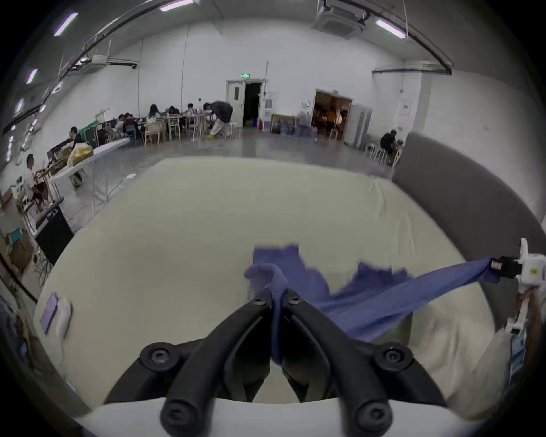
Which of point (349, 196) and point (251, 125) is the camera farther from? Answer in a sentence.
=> In this photo, of point (349, 196) and point (251, 125), the more distant one is point (251, 125).
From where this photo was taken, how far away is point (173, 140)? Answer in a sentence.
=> The camera is separated from point (173, 140) by 3931 mm.
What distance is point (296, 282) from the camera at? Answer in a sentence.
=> From the viewpoint of this photo, point (296, 282) is 373 mm away.
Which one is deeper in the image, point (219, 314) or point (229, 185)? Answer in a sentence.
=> Comparing point (219, 314) and point (229, 185), the more distant object is point (229, 185).
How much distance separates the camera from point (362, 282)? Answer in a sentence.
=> Measured from the camera, point (362, 282) is 376 mm away.
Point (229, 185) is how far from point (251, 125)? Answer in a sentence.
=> The distance from point (251, 125) to point (229, 185) is 6594 mm.
